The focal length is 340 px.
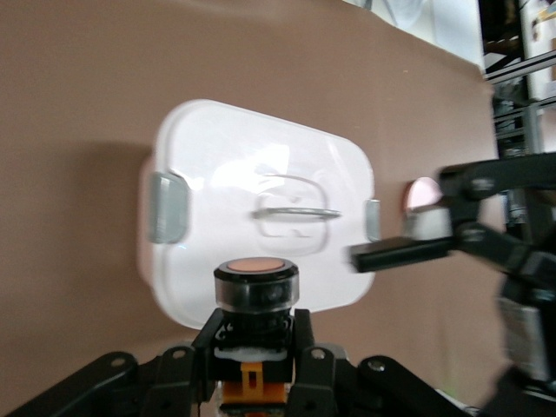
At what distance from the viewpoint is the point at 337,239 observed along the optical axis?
45.6 cm

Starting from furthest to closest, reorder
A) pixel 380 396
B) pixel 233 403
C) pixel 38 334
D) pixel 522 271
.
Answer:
pixel 38 334 > pixel 522 271 > pixel 233 403 > pixel 380 396

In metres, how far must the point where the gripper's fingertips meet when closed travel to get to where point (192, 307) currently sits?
0.171

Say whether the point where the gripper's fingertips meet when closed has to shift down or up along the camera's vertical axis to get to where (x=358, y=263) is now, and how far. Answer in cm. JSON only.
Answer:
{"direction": "up", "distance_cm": 2.3}

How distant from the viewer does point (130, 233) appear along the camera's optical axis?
1.419 feet

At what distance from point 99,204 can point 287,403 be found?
400mm

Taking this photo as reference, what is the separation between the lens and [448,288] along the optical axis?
944mm

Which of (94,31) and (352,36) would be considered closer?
(94,31)

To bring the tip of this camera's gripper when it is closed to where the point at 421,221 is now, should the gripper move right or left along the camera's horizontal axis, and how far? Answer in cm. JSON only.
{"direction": "right", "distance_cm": 11.6}

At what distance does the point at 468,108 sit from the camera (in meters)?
1.127

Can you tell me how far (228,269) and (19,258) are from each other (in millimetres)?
346

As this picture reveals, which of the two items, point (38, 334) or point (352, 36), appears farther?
point (352, 36)

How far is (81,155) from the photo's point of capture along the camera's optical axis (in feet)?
1.324

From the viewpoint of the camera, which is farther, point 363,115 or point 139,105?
point 363,115

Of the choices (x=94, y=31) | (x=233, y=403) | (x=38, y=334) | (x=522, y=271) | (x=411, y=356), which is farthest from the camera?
(x=411, y=356)

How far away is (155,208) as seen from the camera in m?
0.307

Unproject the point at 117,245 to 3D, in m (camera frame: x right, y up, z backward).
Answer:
(-0.205, -0.042, -0.422)

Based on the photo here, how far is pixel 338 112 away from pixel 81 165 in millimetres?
498

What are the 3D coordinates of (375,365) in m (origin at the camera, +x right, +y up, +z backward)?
(0.031, -0.049, -0.108)

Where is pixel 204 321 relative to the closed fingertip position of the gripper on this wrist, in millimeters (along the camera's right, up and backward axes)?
(-63, -43, -159)

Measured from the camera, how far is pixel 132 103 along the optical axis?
44.6 cm

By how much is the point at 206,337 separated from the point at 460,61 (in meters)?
1.293

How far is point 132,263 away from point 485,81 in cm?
136.5

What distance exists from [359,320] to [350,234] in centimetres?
30.6

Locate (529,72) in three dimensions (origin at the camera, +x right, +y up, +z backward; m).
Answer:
(0.856, 0.481, -1.150)

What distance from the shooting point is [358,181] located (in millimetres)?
487

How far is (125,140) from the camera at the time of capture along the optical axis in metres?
0.437
